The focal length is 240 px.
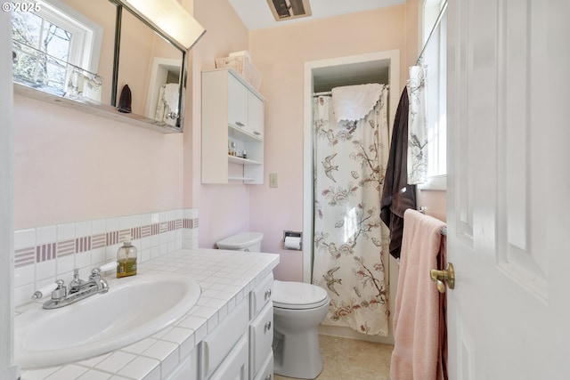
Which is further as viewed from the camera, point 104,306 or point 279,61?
point 279,61

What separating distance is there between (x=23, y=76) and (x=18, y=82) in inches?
1.2

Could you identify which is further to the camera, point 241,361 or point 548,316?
point 241,361

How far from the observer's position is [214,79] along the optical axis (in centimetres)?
147

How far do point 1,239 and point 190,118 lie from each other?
1333 millimetres

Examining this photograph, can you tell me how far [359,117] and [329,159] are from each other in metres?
0.42

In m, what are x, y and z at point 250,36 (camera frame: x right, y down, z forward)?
(-0.31, -1.38, 2.19)

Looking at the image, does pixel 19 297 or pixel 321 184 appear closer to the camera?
pixel 19 297

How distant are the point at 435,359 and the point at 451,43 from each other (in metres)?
1.03

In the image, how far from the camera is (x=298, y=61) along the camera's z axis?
6.83ft

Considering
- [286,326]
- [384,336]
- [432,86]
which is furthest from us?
[384,336]

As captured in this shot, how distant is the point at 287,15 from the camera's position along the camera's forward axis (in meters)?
1.36

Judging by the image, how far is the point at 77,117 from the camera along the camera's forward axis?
0.90 m

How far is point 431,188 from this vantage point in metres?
1.20

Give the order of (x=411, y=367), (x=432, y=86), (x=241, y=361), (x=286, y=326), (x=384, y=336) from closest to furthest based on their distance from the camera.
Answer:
1. (x=241, y=361)
2. (x=411, y=367)
3. (x=432, y=86)
4. (x=286, y=326)
5. (x=384, y=336)

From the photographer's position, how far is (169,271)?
1034 millimetres

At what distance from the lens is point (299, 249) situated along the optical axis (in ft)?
6.73

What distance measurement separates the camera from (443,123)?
120cm

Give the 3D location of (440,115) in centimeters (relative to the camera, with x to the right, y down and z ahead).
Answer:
(78, -38, 122)

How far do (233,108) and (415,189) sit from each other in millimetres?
1248

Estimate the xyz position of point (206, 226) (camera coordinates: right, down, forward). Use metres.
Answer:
(-0.51, 0.24, 1.57)

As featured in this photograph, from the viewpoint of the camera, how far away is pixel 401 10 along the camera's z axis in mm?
1854

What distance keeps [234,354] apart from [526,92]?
1032 millimetres
